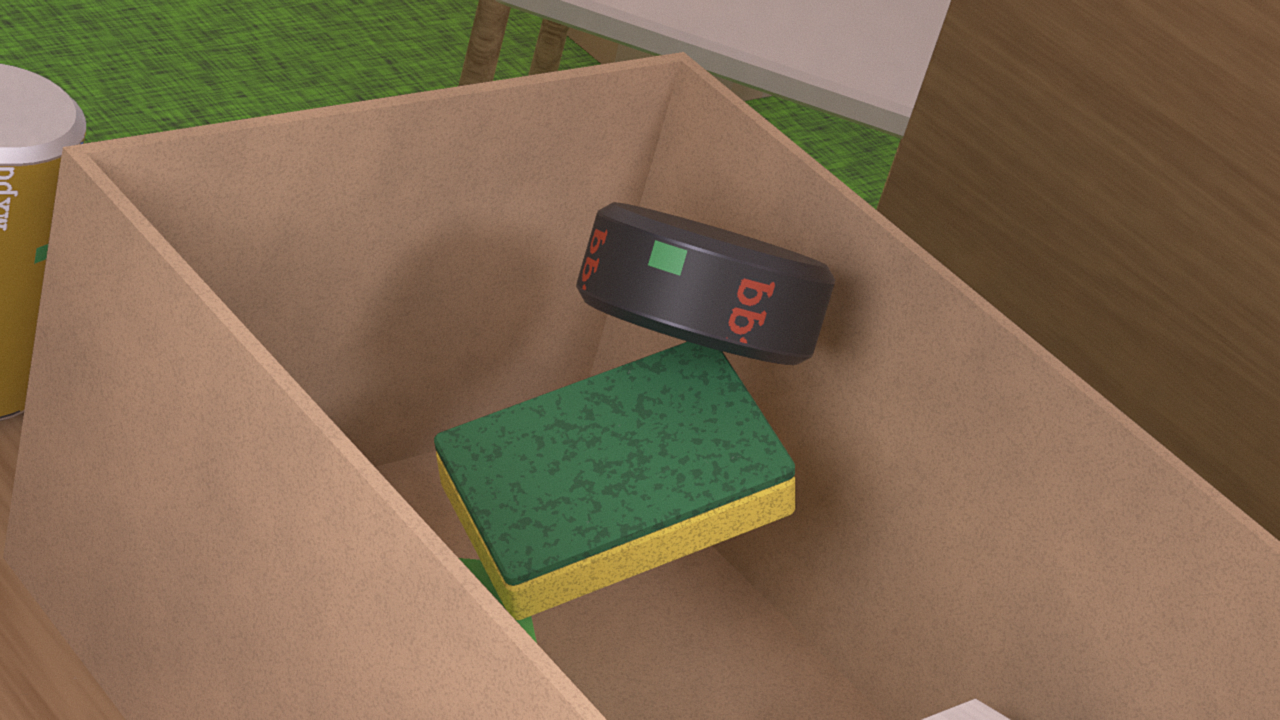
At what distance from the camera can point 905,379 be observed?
3.029 ft

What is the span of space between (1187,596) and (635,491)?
0.595 ft

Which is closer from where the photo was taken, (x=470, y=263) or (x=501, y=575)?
(x=501, y=575)

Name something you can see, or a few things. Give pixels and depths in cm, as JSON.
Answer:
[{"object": "sponge", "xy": [614, 476], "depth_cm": 86.9}]

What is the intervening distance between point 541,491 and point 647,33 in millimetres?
1360

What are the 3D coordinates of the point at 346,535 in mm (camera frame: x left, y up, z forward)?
(83, -50, 742)

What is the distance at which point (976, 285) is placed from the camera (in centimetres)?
145.1

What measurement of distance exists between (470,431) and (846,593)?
169 mm

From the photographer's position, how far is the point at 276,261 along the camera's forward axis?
911 millimetres

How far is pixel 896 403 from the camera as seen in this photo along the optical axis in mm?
929

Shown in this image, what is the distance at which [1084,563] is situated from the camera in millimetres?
874

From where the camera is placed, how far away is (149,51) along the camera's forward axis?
2.870 m

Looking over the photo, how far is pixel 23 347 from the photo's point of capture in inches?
37.92

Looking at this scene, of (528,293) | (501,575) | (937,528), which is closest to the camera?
(501,575)

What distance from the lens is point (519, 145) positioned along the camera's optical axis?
955mm

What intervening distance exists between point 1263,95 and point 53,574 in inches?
26.26

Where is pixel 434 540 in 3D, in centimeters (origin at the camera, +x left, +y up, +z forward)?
(5.6, -4.9, 71.4)
